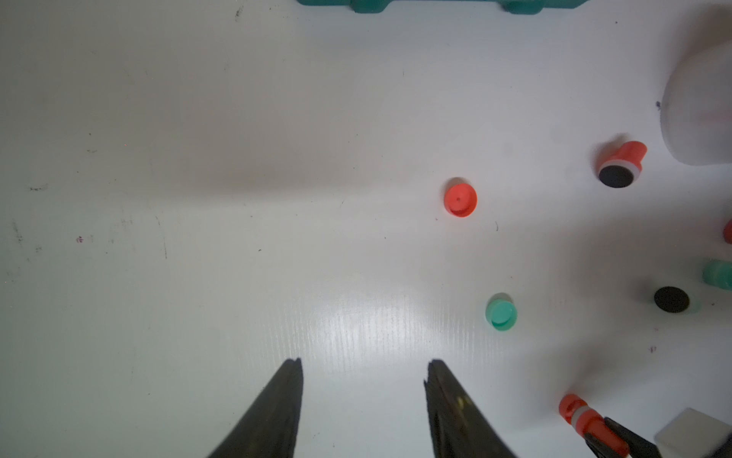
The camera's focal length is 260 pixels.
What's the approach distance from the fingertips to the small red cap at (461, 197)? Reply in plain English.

Depth-wise, along the approach, the small red cap at (461, 197) lies in front of the fingers by 5.6 inches.

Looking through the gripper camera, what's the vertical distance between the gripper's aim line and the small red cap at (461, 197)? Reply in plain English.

In the gripper frame, the vertical correction needed to align with the small red cap at (461, 197) is 0.5 inches up.

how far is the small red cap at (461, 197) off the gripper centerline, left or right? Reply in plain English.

The arm's lateral step to align the jaws with the small red cap at (461, 197) is 3.2 inches right.

